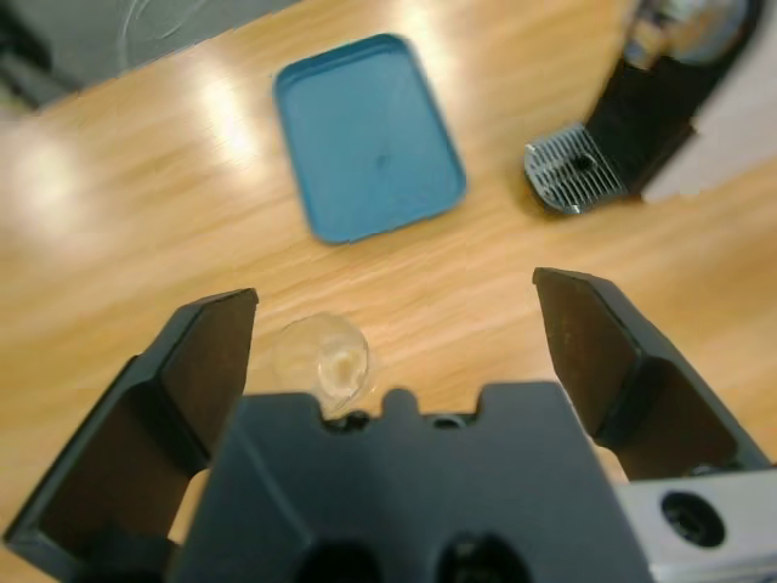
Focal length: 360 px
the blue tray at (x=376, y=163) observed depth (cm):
39
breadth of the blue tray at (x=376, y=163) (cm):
17
